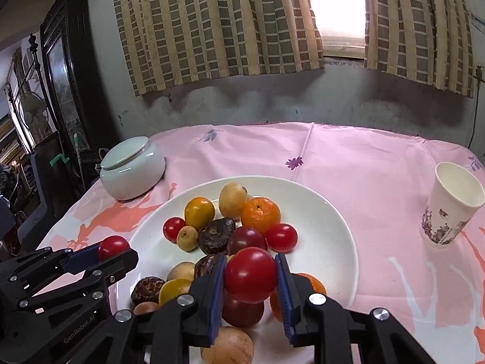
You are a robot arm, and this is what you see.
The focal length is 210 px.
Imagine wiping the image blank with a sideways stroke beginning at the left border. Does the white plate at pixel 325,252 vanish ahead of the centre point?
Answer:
no
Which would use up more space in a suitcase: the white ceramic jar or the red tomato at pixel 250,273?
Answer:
the white ceramic jar
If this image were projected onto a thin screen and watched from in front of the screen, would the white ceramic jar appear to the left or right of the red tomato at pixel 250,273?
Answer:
left
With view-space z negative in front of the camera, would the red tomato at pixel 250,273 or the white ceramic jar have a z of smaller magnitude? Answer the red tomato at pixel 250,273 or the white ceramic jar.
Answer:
the red tomato
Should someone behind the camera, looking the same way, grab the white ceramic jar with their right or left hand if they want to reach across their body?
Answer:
right
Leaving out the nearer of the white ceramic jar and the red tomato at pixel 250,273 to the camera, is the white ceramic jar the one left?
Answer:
yes
